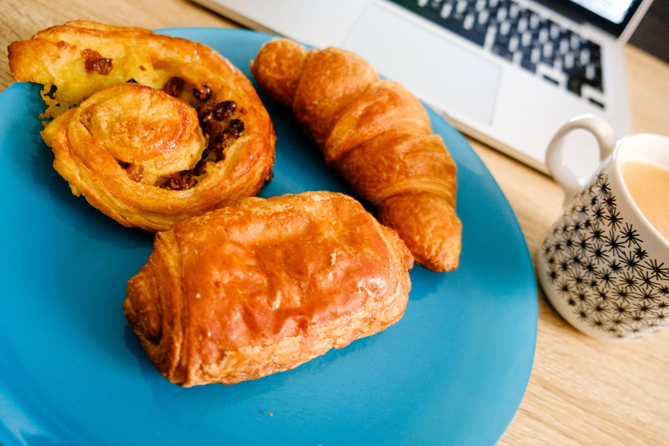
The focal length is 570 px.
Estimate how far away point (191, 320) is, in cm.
22.8
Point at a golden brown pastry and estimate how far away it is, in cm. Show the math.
Pixel: (265, 286)
Opposite edges: (131, 322), (408, 252)
Size in pixels = √((408 − 131)² + (322 − 252)²) = 286 px
Actual size ≈ 12.2 cm
Depth = focal length × actual size / size in pixels = 570 × 12.2 / 286 = 24.3 cm
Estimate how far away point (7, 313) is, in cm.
24.4
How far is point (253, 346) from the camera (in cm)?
23.3
